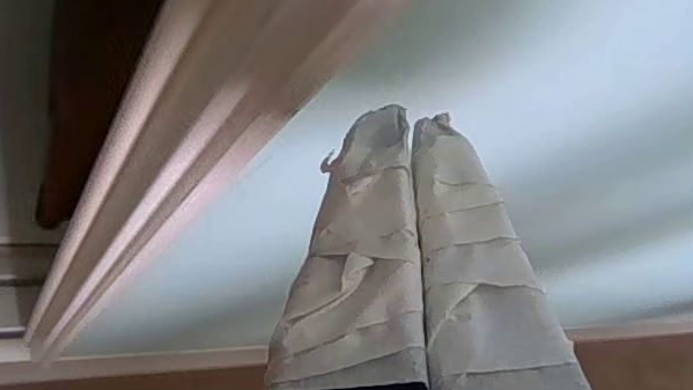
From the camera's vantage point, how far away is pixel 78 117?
561 millimetres

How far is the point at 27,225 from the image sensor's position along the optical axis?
2.030ft

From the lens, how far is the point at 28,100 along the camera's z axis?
25.62 inches

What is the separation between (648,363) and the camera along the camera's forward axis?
96.6 cm

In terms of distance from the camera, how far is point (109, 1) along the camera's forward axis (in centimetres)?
60.5

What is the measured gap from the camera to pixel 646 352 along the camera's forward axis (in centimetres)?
97.0
